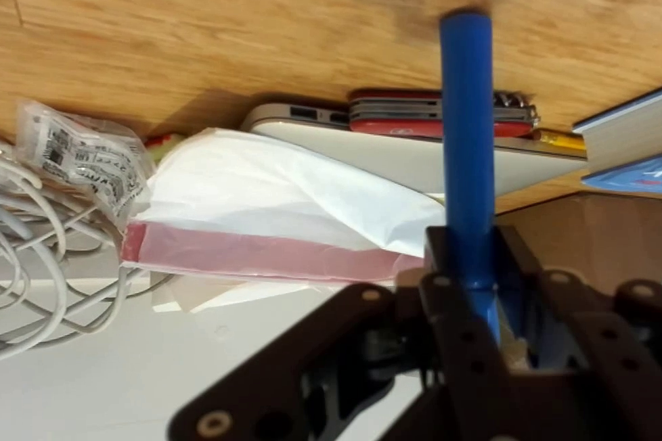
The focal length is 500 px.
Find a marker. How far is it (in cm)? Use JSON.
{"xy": [467, 124], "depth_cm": 15.8}
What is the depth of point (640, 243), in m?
0.463
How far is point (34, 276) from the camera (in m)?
0.334
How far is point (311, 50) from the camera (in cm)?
18.2
